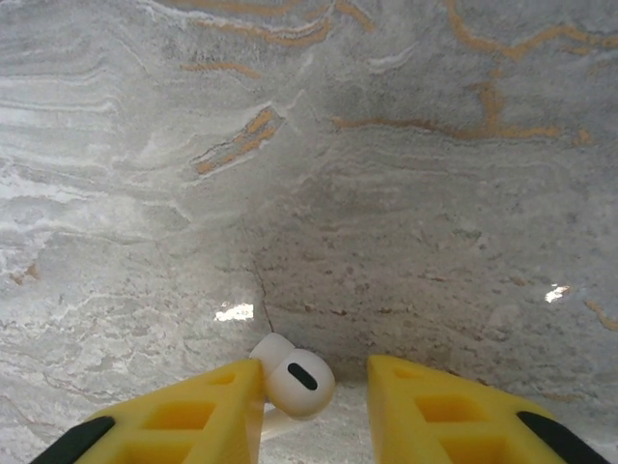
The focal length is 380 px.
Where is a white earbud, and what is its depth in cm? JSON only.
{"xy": [297, 386], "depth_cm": 8.9}
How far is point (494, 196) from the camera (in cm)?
7.5
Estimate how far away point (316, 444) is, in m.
0.104
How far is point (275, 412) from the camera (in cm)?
9.9
